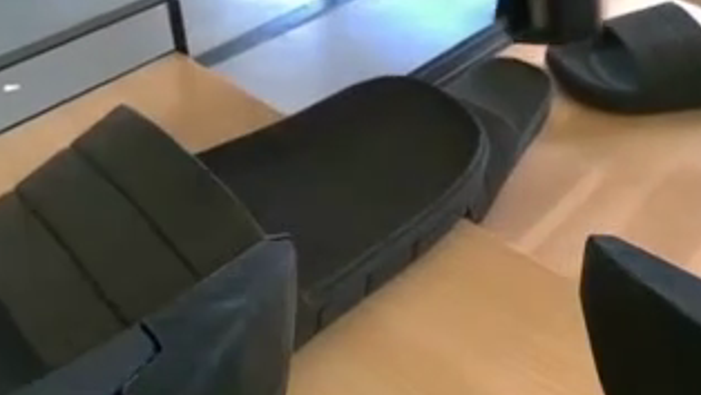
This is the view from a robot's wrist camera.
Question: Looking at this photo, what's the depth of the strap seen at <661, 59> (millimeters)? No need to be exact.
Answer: 572

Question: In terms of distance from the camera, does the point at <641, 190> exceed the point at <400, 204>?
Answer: yep

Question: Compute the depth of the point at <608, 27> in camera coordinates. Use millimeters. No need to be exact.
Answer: 606

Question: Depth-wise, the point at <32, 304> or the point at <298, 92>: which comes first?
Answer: point at <32, 304>

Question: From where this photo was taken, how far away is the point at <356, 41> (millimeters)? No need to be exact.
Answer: 2306

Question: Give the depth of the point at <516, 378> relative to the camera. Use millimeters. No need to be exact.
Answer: 245

